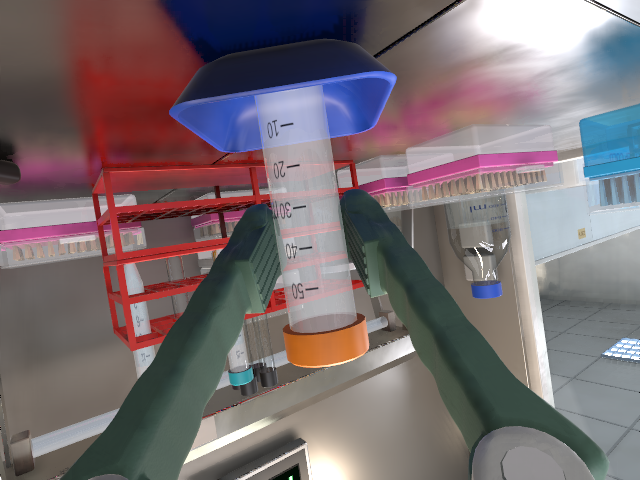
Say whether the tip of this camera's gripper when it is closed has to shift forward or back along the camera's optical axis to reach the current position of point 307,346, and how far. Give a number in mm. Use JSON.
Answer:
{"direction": "back", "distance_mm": 26}

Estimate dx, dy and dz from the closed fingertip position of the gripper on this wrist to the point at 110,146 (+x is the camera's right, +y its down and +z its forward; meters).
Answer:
(-0.122, -0.052, 0.057)

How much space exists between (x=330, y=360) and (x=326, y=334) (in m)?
0.010

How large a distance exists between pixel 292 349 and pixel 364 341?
0.096 ft

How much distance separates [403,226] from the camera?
61.5 centimetres

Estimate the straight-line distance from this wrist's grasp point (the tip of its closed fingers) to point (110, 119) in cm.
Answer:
11.3

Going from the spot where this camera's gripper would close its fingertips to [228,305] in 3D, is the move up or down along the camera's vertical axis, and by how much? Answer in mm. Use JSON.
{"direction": "down", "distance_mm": 26}

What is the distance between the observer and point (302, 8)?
0.393 feet

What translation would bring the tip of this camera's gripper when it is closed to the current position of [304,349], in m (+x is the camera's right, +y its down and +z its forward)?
(-0.002, 0.047, -0.026)

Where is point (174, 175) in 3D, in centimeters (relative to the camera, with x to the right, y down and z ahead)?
(-12.4, -5.5, 33.3)

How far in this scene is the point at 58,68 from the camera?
0.133 meters

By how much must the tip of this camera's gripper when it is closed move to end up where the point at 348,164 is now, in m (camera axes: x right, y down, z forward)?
(0.035, -0.077, 0.243)

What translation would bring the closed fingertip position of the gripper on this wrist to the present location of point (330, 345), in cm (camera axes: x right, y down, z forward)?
(0.8, 4.5, -2.8)

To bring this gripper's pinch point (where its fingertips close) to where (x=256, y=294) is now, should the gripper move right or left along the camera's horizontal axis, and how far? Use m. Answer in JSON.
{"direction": "left", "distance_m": 0.020}

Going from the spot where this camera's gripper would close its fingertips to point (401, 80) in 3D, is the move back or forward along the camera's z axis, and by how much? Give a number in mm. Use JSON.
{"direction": "forward", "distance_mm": 20}

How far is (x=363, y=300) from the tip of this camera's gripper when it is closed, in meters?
0.610

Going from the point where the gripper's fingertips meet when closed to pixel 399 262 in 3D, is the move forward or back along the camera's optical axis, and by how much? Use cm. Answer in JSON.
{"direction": "back", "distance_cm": 5.2}

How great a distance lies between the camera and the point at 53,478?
0.355 metres

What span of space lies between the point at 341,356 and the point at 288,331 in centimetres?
2.5

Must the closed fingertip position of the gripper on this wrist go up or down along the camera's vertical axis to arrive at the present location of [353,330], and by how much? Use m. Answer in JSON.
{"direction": "down", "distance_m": 0.040}
